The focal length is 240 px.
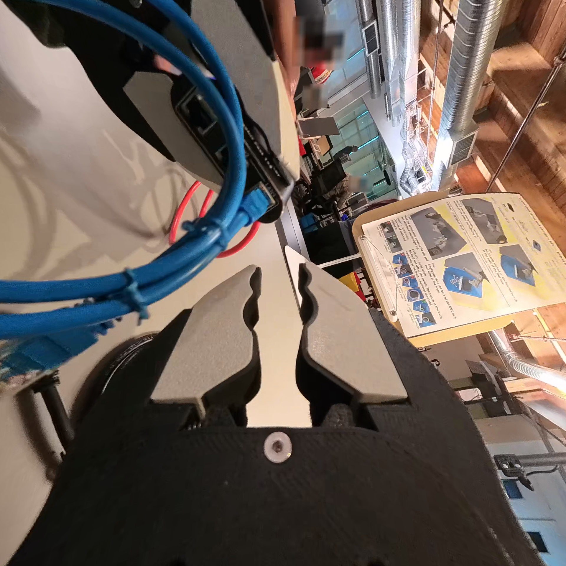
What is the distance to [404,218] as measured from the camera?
56.6 centimetres

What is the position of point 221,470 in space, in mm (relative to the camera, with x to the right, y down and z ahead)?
(-12, 37, 46)

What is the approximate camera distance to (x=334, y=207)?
4.167 meters

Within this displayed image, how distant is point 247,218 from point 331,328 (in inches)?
2.35

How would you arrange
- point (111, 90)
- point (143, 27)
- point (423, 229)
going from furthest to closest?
point (423, 229) → point (111, 90) → point (143, 27)

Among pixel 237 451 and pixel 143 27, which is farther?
pixel 143 27

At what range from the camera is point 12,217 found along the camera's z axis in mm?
143

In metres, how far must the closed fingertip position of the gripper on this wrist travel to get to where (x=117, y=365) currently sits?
0.125

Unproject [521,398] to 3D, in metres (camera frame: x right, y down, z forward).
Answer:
(4.492, 2.181, 4.475)

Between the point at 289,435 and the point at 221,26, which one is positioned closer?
the point at 289,435

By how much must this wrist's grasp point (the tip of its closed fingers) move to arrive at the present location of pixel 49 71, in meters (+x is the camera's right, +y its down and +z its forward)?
(-0.195, -0.169, 0.055)

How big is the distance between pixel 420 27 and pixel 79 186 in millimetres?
7053

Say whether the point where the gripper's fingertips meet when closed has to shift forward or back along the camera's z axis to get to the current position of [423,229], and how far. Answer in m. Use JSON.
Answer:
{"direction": "forward", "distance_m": 0.403}

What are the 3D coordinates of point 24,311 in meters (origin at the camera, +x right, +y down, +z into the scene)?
(-0.140, 0.016, 0.129)

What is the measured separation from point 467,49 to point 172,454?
405.1cm

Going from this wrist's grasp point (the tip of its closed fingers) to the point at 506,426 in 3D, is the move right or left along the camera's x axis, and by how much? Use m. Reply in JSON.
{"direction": "right", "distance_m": 4.521}

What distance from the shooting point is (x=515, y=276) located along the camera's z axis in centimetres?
48.6

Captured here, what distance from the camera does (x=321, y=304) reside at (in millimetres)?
96

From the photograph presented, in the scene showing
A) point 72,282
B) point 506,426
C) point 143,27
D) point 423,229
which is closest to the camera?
point 72,282

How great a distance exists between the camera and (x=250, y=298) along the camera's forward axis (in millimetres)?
100

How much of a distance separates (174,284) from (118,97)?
12.8 cm

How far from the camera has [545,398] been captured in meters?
4.221

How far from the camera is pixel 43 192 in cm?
16.2

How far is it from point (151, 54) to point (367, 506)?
19.8 centimetres

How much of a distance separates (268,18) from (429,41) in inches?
262.86

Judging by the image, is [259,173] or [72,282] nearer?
[72,282]

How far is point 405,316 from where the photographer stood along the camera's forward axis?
1.651 ft
